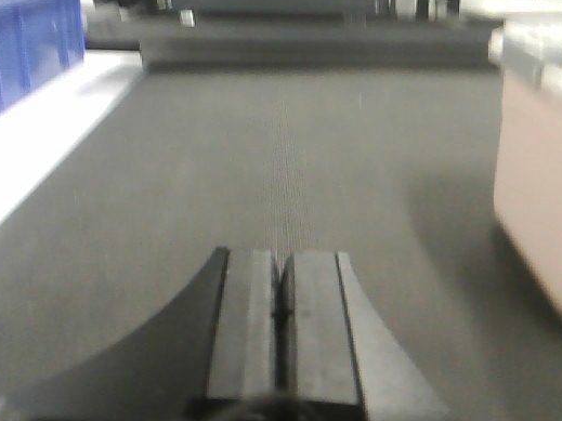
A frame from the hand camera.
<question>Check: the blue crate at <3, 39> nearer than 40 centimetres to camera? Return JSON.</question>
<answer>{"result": false}</answer>
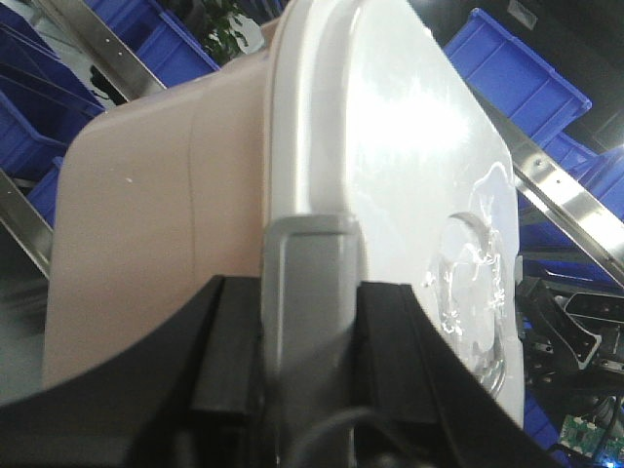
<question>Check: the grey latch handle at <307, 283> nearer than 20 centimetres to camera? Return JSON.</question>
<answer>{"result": true}</answer>
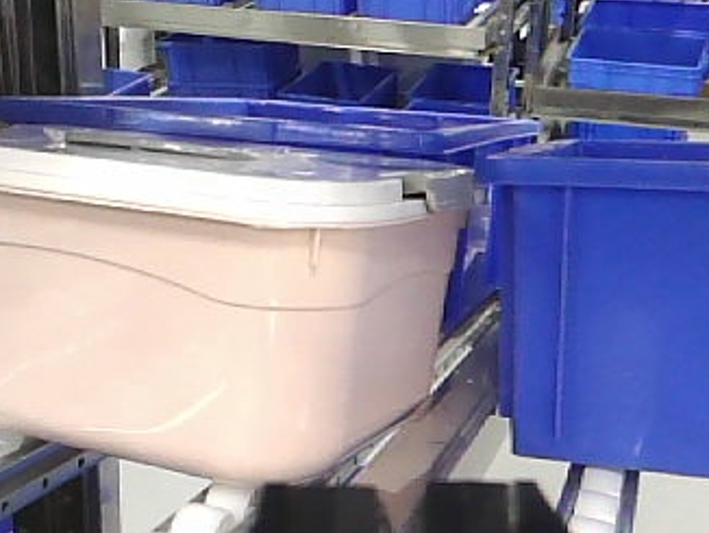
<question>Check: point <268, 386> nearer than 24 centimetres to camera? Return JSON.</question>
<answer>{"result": false}</answer>
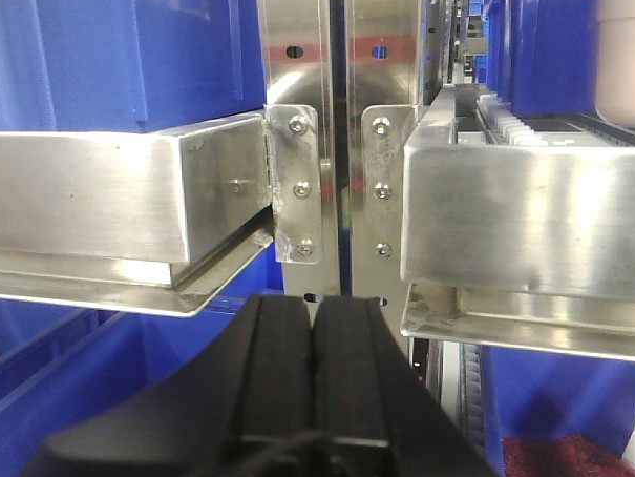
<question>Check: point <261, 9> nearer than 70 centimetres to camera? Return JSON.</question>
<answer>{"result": true}</answer>
